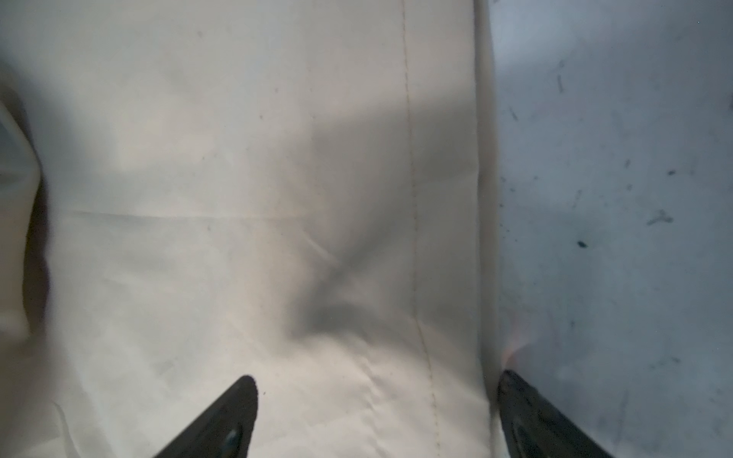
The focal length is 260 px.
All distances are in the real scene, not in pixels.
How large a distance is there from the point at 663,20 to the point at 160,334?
8.90 inches

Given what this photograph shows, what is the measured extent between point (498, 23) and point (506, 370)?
0.365ft

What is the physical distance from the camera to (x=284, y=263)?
0.109 m

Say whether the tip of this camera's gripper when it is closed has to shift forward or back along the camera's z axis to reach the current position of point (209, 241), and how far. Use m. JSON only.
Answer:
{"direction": "forward", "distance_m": 0.022}

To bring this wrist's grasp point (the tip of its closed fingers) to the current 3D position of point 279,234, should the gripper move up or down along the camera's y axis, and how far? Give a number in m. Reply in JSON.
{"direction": "up", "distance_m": 0.051}

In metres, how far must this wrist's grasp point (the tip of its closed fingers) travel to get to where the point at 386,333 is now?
0.019

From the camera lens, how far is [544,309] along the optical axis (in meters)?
0.090

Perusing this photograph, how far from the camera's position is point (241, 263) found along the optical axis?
0.114 metres

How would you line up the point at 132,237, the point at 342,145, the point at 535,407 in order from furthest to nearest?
the point at 132,237
the point at 342,145
the point at 535,407

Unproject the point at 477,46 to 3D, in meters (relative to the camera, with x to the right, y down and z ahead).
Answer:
(0.035, -0.060, 0.087)

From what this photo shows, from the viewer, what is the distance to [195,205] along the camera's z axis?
0.383ft

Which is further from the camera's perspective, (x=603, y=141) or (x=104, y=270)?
(x=104, y=270)

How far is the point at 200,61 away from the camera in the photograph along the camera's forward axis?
11.0 cm

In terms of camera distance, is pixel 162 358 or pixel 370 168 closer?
pixel 370 168

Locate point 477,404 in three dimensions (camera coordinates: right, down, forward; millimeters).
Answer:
(39, 59, 97)

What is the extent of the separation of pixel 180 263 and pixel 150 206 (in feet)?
0.099

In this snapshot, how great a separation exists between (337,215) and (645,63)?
0.343 feet

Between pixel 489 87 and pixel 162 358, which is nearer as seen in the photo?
pixel 489 87

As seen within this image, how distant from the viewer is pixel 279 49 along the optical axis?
3.95 inches

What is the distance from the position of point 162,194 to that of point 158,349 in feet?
0.248

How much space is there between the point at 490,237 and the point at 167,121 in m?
0.146

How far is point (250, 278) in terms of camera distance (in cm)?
11.4

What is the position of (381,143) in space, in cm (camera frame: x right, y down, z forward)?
(0.3, -3.2, 9.3)

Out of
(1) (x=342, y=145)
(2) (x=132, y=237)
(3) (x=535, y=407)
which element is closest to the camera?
(3) (x=535, y=407)

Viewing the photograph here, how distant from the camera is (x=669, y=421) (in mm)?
82

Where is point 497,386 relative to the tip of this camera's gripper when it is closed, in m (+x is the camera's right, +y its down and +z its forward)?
(0.047, 0.001, 0.000)

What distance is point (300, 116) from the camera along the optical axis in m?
0.100
